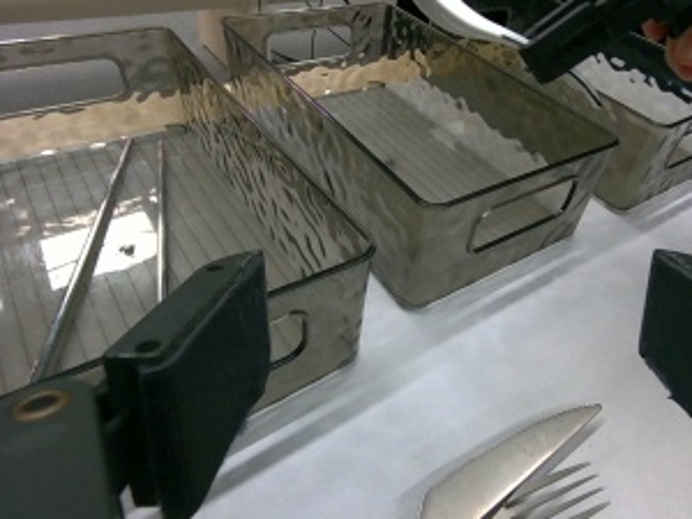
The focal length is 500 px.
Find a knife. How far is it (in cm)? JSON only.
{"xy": [506, 478], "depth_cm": 21.3}
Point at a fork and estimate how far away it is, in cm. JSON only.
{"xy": [563, 497], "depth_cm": 21.6}
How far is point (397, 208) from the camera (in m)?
0.251
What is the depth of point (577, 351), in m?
0.277
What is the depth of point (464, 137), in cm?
42.1
